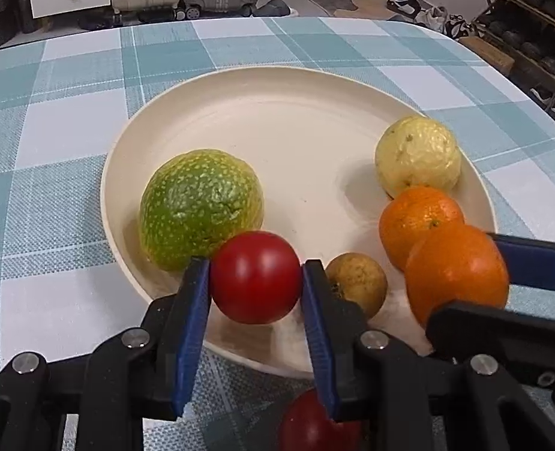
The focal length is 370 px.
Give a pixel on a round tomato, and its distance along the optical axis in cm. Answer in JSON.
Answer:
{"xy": [257, 277], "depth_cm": 11.1}

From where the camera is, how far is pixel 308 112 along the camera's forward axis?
0.822 ft

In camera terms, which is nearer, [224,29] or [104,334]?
[104,334]

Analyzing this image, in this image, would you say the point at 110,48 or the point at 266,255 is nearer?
the point at 266,255

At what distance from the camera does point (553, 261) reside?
0.108 m

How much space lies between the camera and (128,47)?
0.301m

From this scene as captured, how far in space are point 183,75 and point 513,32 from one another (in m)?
1.779

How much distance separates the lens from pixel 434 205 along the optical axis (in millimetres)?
155

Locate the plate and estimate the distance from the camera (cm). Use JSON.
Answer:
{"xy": [265, 96], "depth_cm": 24.8}

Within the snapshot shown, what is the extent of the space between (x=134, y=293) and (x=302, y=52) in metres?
0.281

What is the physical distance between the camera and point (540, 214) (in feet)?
0.764

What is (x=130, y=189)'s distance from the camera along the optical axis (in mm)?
174

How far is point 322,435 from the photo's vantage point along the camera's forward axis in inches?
4.12

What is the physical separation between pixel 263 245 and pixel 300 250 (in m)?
0.069

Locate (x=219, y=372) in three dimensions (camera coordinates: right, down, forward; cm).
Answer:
(-2.3, 6.1, 14.2)

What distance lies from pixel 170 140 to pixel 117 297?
99 mm

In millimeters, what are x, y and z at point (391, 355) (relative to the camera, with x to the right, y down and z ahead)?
(24, 29, 73)

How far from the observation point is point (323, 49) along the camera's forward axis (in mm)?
346

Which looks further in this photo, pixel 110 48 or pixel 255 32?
pixel 255 32
